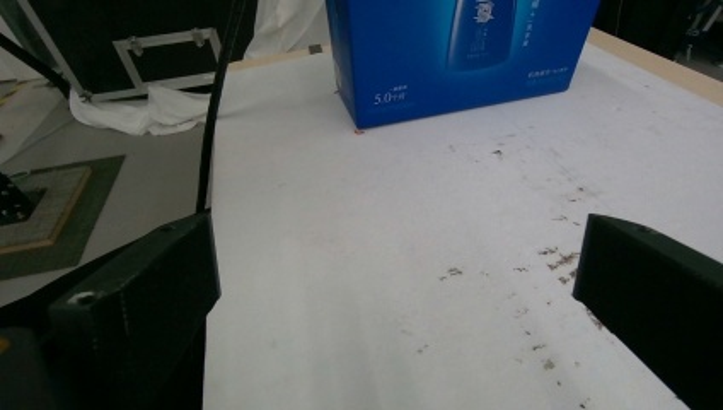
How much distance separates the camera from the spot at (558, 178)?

30.8cm

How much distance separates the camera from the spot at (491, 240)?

26.6cm

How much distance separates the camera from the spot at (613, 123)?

36.1cm

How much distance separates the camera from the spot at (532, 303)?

22.7cm

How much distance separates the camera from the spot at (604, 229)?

8.6cm

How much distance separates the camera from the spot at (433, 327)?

22.1cm

